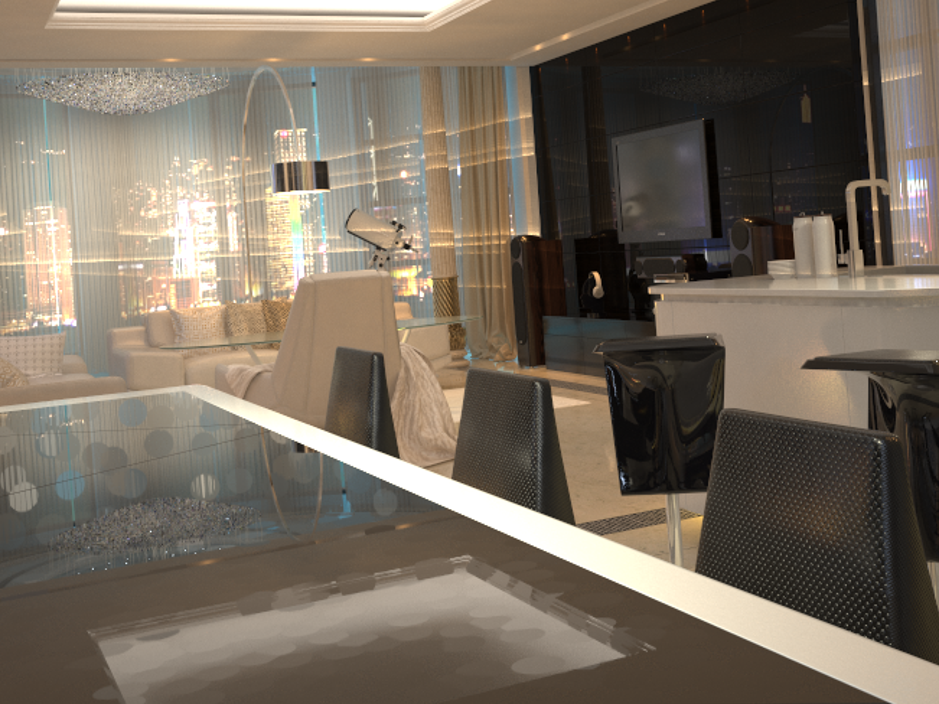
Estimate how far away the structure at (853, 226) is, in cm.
416.2
